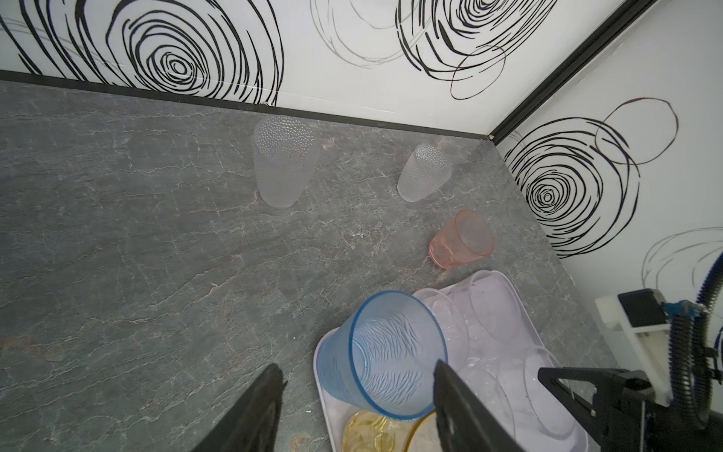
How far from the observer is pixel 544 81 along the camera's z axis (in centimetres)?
61.7

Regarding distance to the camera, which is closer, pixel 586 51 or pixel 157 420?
pixel 157 420

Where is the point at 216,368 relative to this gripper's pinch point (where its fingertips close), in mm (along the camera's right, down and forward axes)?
(-144, 80, 162)

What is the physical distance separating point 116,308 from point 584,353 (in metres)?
0.721

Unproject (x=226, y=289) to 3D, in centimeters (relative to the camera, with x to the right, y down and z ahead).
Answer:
(-15.3, 6.4, 29.0)

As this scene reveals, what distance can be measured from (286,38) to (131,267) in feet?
1.179

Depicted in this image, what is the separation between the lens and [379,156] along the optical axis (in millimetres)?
493

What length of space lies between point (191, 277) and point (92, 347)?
91 mm

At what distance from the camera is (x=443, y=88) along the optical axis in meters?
0.555

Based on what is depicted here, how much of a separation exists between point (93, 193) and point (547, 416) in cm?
66.3

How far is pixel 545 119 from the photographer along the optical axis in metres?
0.647

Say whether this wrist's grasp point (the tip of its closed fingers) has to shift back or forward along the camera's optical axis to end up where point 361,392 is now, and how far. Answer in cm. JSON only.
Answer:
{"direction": "forward", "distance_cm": 7.2}

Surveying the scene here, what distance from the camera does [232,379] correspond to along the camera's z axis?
0.258m

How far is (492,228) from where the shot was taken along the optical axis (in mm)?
536

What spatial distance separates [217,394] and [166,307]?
9.8 centimetres

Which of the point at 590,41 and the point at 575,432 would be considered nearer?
the point at 575,432

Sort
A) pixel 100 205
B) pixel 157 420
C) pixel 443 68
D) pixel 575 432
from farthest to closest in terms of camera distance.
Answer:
pixel 443 68 > pixel 575 432 > pixel 100 205 > pixel 157 420

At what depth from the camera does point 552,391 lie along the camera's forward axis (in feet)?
0.974

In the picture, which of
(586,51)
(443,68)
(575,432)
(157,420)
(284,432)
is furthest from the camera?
(586,51)

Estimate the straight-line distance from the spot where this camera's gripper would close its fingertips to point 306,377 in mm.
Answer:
224

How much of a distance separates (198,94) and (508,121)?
738 millimetres

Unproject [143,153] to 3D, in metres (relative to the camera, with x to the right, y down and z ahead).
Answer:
(-0.273, -0.090, 0.320)

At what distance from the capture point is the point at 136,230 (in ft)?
0.920

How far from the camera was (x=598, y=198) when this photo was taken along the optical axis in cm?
56.4

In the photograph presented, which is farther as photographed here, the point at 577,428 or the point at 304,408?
the point at 577,428

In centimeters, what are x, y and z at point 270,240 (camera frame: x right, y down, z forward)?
(-11.7, 1.3, 33.6)

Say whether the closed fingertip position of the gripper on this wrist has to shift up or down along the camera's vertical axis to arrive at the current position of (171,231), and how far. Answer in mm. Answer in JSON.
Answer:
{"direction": "up", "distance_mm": 50}
